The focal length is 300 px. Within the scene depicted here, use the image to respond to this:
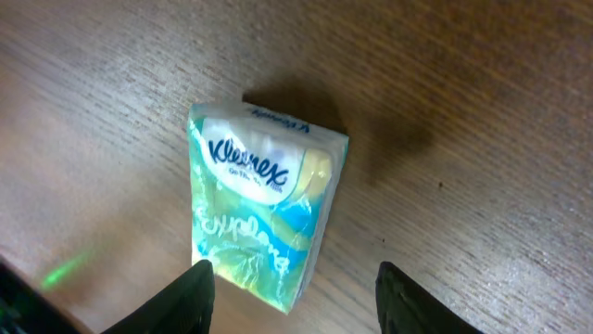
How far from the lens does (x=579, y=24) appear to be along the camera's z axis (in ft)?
0.24

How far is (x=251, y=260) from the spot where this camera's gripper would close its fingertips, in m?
0.02

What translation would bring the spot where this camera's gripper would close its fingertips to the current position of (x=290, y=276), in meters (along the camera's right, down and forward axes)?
(-0.001, 0.003, 0.009)

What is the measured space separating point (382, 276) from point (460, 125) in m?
0.05

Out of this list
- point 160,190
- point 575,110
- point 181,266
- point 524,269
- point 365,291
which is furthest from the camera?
point 181,266

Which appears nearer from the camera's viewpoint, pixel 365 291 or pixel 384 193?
pixel 384 193

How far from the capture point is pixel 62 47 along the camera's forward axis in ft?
0.53

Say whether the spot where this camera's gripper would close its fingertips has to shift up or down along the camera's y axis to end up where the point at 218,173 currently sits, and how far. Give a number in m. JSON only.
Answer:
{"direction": "up", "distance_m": 0.032}

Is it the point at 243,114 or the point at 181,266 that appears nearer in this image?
the point at 243,114

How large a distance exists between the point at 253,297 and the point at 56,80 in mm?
172

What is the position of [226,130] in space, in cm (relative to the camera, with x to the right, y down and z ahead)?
(-2.1, -1.1, 9.2)

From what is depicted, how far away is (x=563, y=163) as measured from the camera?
0.285 feet

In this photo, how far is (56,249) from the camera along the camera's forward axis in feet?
0.90

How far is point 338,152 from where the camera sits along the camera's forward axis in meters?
0.10

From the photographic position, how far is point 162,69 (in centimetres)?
13.7

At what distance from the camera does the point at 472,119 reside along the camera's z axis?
3.63 inches

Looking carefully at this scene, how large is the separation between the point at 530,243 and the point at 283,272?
83mm

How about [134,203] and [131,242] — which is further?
[131,242]

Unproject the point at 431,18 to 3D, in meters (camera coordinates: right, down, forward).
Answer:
(0.040, -0.043, 0.086)

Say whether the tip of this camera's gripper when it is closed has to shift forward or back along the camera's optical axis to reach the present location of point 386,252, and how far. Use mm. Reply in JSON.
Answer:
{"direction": "forward", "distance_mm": 30}

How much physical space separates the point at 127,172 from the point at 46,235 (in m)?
0.17

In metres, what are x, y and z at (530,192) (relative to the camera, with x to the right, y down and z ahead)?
(0.074, 0.008, 0.093)

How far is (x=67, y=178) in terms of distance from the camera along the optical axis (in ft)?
0.70

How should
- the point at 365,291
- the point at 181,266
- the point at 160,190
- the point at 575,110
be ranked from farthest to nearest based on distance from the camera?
the point at 181,266, the point at 160,190, the point at 365,291, the point at 575,110

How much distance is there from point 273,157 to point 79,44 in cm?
13.8

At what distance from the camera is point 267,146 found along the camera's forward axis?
0.290ft

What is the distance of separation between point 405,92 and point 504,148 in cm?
3.5
